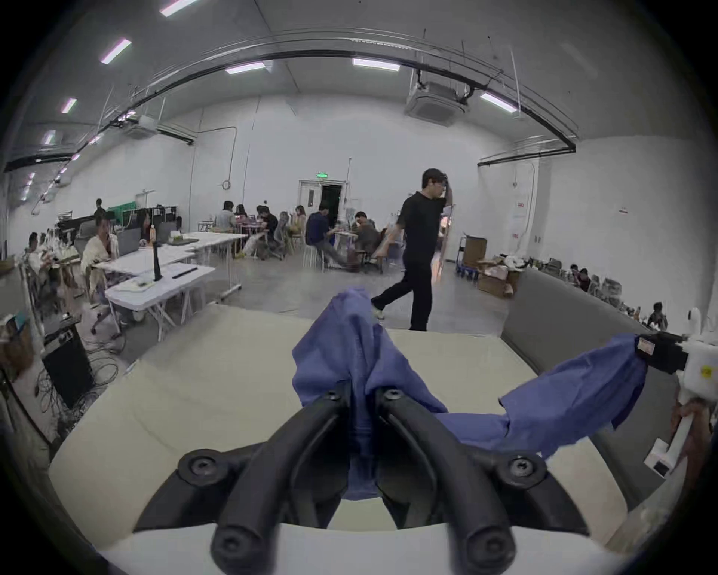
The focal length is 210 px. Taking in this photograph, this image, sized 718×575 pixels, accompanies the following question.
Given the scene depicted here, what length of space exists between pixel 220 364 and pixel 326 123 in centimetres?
731.9

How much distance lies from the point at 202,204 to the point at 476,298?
886.7 cm

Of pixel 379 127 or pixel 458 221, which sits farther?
pixel 458 221

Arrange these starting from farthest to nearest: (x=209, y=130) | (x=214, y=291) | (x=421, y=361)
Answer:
(x=209, y=130)
(x=214, y=291)
(x=421, y=361)

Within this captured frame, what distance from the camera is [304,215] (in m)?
5.49

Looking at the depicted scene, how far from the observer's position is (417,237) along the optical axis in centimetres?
181.1

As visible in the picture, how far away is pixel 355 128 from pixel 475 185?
175.24 inches

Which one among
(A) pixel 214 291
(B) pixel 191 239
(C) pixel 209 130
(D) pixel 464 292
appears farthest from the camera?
(C) pixel 209 130

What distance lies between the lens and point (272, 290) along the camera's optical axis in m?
2.84

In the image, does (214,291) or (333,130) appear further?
(333,130)

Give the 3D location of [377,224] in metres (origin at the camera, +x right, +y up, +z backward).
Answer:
(0.584, 2.048, -6.637)

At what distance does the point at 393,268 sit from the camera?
16.728ft

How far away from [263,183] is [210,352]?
270.06 inches

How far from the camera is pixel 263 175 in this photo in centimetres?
589.7

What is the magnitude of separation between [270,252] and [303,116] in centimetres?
486.5

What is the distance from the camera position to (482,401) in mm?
708

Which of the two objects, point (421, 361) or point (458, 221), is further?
point (458, 221)

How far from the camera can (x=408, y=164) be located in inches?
235.80

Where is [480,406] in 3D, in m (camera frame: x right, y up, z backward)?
(0.486, -0.475, -0.679)

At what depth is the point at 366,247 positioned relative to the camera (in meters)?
4.11

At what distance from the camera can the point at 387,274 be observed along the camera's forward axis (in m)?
4.43

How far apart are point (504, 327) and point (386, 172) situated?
6.26 meters

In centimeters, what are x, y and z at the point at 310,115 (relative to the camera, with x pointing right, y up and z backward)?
(-157.7, 558.4, -530.1)
